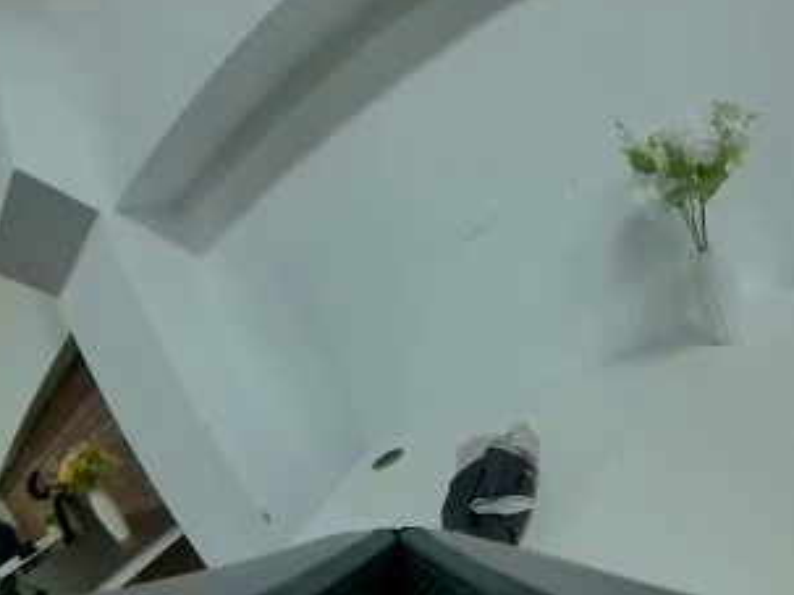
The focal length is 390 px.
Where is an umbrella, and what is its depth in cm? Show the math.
Location: (491, 480)
Edges: (458, 471), (537, 490)
Size in pixels = √((537 − 458)² + (490 − 471)²) = 81 px
Actual size ≈ 7.9 cm
Distance = focal length × actual size ÷ size in pixels = 390 × 7.9 ÷ 81 = 38.0 cm
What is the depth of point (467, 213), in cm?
60.6
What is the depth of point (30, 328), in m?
1.196
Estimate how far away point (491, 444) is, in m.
0.395
